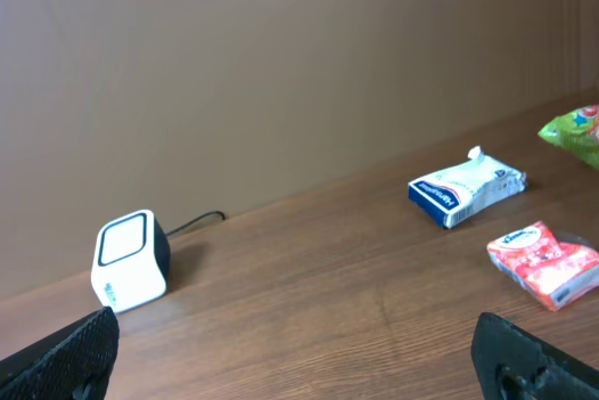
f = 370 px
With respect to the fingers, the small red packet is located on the right.
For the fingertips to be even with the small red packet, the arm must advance 16.2 centimetres.
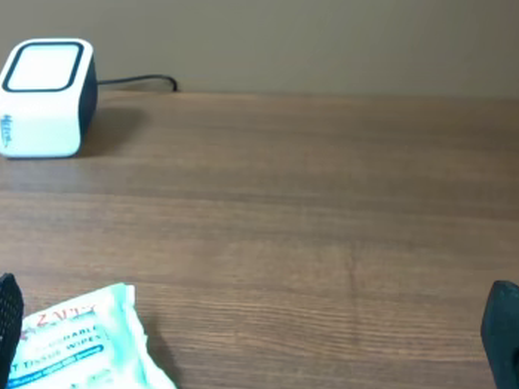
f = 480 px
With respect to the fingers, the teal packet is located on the left.
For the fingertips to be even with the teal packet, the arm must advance 10.3 centimetres.
